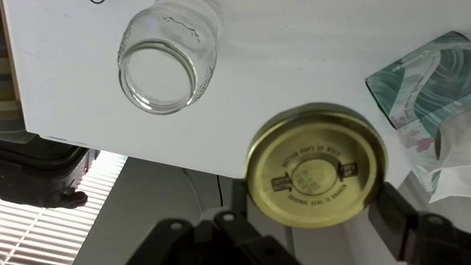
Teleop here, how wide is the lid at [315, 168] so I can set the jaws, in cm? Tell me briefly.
Edge to edge, the lid at [315, 168] spans 6.3 centimeters.
